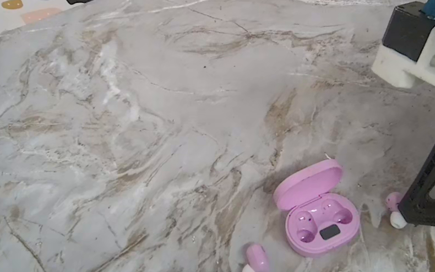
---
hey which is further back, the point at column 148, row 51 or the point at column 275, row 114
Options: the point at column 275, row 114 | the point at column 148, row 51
the point at column 148, row 51
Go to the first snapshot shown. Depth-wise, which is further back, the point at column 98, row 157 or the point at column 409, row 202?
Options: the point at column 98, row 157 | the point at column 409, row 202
the point at column 98, row 157
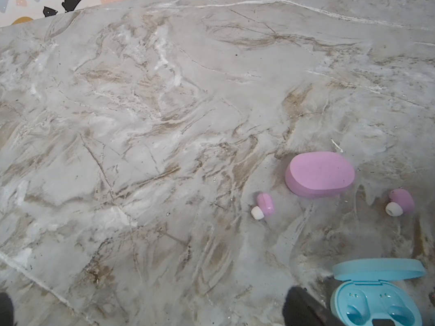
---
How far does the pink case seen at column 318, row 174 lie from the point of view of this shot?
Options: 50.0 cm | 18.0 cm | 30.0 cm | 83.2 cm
30.0 cm
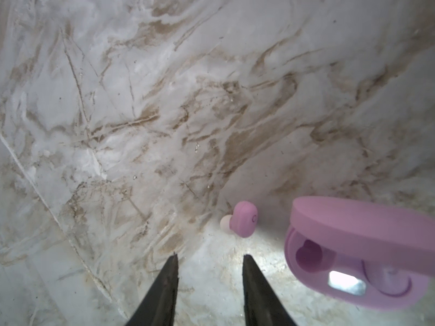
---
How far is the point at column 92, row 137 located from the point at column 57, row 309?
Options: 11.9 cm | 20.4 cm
20.4 cm
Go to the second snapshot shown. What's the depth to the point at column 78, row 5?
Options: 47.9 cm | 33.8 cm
47.9 cm
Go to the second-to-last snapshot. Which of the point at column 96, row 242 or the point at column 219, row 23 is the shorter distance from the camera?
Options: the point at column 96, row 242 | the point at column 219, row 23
the point at column 96, row 242
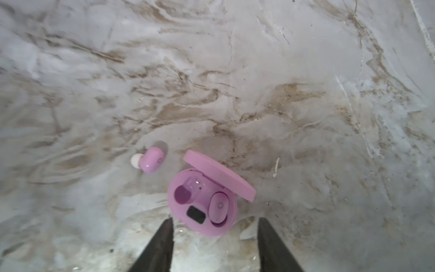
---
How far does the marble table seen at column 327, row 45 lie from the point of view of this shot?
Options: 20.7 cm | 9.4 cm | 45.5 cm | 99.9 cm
20.7 cm
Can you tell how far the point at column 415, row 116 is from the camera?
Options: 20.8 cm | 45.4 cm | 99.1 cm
20.8 cm
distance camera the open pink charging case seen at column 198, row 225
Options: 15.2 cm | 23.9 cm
15.2 cm
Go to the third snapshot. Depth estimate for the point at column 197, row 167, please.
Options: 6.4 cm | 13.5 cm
13.5 cm
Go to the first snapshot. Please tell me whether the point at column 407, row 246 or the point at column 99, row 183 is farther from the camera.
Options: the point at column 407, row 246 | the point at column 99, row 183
the point at column 99, row 183
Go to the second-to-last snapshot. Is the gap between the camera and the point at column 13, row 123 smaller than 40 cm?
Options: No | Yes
Yes
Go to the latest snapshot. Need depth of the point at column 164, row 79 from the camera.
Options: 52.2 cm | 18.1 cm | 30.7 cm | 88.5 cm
18.1 cm
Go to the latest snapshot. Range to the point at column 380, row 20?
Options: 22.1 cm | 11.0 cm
22.1 cm
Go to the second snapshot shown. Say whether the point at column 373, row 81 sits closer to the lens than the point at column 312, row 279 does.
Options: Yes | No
No
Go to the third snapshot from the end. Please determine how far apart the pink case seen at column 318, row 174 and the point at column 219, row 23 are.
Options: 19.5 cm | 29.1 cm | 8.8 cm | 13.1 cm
29.1 cm
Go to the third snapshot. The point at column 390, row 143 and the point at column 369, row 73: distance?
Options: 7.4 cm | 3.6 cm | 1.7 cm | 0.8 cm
3.6 cm
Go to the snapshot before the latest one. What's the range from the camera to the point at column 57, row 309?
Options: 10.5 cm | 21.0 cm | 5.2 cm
21.0 cm
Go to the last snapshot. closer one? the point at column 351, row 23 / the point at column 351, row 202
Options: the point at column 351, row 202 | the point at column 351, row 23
the point at column 351, row 202
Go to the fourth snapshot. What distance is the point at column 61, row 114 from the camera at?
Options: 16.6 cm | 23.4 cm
16.6 cm
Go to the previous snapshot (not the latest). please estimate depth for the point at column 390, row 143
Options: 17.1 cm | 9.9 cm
9.9 cm
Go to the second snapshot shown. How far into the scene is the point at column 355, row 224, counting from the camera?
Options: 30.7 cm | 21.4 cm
30.7 cm
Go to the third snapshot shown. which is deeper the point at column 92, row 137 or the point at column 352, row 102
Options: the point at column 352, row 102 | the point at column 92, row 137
the point at column 92, row 137
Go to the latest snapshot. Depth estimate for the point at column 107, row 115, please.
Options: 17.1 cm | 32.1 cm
17.1 cm
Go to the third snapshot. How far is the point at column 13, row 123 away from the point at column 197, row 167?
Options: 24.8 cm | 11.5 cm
24.8 cm
